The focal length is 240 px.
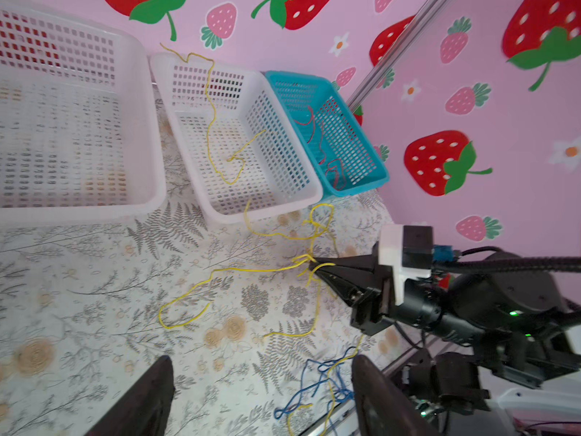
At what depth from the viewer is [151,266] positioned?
0.375 m

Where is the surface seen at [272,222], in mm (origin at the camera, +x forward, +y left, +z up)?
(550, 44, -12)

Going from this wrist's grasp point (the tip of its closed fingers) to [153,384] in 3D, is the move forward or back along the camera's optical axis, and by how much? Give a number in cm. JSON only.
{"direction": "back", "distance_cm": 2.0}

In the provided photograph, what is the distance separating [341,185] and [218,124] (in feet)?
1.232

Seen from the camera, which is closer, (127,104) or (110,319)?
(110,319)

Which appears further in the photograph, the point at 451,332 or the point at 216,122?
the point at 216,122

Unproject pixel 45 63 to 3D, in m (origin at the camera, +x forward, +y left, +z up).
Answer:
(0.393, 0.429, 0.254)

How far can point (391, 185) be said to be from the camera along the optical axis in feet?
2.875

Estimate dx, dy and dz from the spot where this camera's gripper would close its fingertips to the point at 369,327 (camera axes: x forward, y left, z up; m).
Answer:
(0.220, -0.107, -0.074)

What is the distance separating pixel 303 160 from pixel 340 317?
327 mm

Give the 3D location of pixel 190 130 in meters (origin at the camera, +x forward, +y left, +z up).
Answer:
(0.531, 0.228, 0.181)

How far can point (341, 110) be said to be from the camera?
0.757 metres

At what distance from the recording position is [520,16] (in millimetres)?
617

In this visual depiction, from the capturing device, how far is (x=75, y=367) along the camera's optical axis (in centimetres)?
27.6

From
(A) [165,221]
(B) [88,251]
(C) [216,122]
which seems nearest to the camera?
(B) [88,251]

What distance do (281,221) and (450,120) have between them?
549mm

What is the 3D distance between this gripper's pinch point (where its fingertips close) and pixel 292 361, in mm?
392

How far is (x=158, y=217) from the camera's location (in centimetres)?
41.6

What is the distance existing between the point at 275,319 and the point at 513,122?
690mm

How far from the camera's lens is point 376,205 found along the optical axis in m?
0.803

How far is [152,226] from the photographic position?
0.403 m

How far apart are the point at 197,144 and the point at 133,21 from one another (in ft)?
0.784

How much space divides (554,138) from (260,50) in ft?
2.223

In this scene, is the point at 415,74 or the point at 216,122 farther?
the point at 415,74

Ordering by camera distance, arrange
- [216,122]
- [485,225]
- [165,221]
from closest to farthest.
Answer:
[165,221] < [216,122] < [485,225]

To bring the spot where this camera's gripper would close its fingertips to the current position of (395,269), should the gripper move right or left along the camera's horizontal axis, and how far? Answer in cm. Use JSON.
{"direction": "right", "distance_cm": 11.4}

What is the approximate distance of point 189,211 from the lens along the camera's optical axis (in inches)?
17.82
